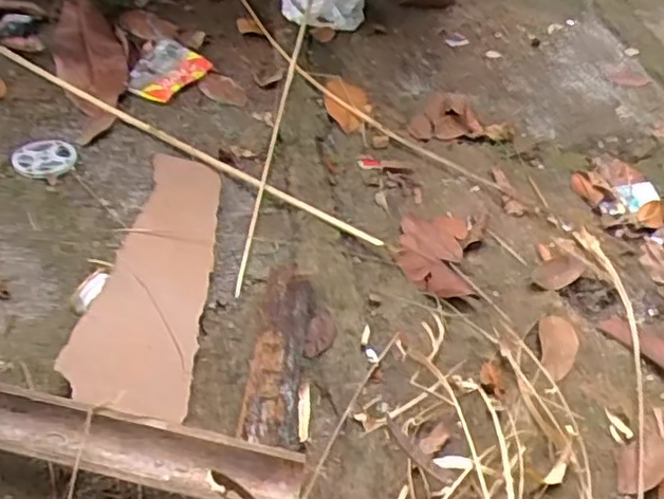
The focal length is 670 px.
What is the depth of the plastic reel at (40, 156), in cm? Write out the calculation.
Edge pixels: (11, 165), (77, 154)
True size: about 10.8 cm
Size in pixels = sqrt((77 - 11)^2 + (165 - 154)^2) = 67 px
Depth = focal length * true size / size in pixels = 670 * 10.8 / 67 = 108.0 cm
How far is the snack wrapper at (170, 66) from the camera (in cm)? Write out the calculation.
Edge pixels: (143, 45), (204, 76)
True size: about 12.7 cm
Size in pixels = sqrt((204 - 143)^2 + (76 - 45)^2) = 68 px
Depth = focal length * true size / size in pixels = 670 * 12.7 / 68 = 125.1 cm
